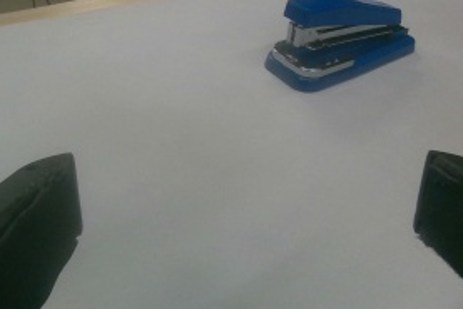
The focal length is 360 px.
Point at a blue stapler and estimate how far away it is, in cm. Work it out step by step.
Position in the image: (346, 34)
Edge pixels: (267, 60), (396, 8)
Apparent span = √((396 - 267)² + (60 - 8)²) = 139 px
True span ≈ 11.4 cm
Depth = focal length · true span / apparent span = 360 · 11.4 / 139 = 29.5 cm
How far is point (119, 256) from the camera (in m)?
0.173
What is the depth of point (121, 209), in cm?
19.3
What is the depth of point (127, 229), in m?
0.184
